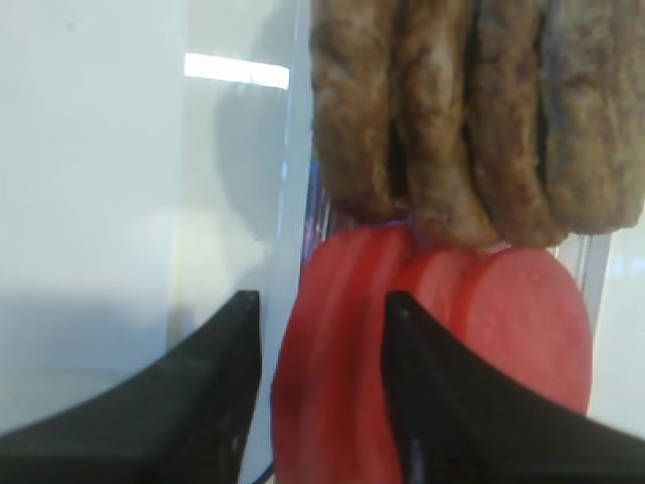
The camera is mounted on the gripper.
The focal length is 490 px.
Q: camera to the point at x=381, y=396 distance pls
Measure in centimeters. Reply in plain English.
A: 12.1 cm from the camera.
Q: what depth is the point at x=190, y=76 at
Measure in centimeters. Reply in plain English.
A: I'd say 17.3 cm.
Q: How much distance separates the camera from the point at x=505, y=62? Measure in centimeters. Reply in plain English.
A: Roughly 12.3 cm from the viewpoint.
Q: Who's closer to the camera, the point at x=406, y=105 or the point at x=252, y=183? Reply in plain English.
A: The point at x=406, y=105 sits closer.
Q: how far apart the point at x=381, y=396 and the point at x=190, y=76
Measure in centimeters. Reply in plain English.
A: About 12.3 cm.
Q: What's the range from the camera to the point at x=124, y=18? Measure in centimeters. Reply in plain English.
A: Around 16.8 cm.
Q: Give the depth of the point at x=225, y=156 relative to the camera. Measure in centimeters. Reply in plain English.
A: 17.6 cm or so.
